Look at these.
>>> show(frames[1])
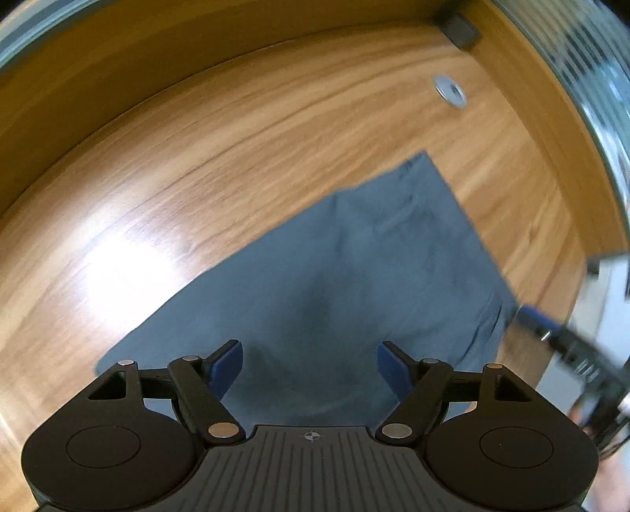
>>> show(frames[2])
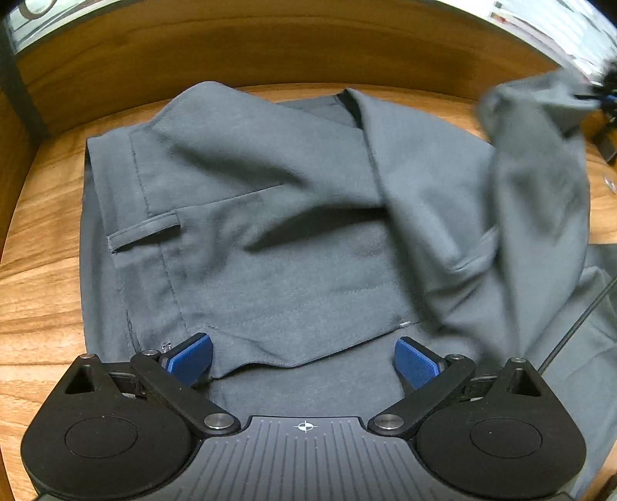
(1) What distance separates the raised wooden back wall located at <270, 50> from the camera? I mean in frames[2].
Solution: About 210 mm.
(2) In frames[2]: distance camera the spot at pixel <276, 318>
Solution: 160 mm or so.
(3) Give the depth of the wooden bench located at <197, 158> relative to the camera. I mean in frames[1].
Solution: Looks like 230 mm.
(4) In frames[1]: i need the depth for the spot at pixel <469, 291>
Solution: I'd estimate 284 mm.
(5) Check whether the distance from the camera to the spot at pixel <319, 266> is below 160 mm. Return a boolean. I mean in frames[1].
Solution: False
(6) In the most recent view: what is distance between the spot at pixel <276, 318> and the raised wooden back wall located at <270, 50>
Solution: Best guess: 236 mm.
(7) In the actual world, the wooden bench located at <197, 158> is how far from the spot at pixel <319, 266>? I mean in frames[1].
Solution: roughly 141 mm
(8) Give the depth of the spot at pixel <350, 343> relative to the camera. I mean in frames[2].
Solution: The depth is 157 mm.
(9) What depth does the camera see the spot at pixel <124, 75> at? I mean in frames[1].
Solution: Roughly 175 mm from the viewpoint.
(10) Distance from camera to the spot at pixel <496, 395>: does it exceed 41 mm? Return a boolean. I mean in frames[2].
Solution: True
